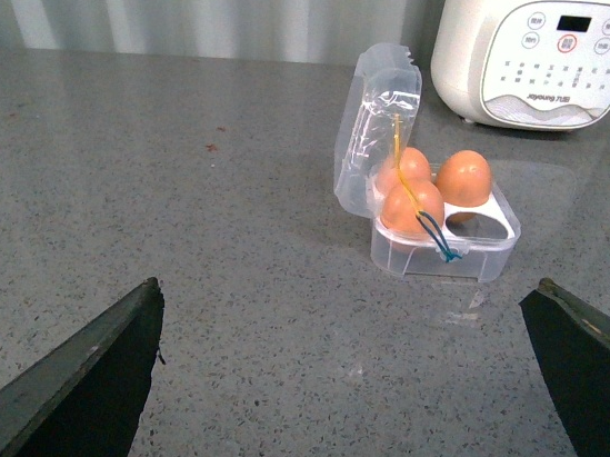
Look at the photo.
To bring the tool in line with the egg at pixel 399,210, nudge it right.
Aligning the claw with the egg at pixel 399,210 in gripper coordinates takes 5.5 cm right and 8.3 cm down.
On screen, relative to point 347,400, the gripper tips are higher.
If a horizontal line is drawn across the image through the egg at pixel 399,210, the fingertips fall below it.
